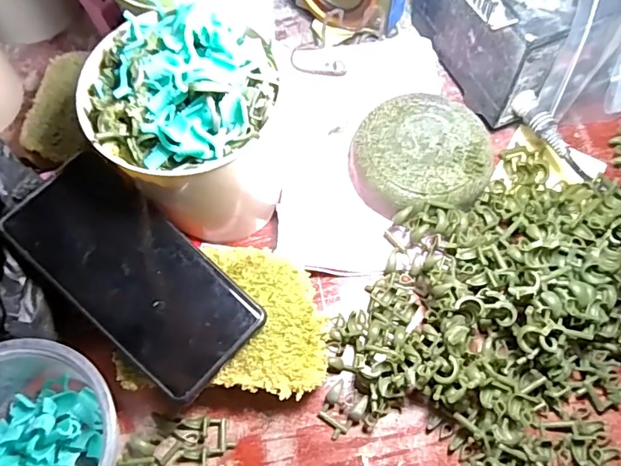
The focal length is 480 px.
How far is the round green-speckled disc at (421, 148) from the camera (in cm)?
37.1
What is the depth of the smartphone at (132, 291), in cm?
29.7
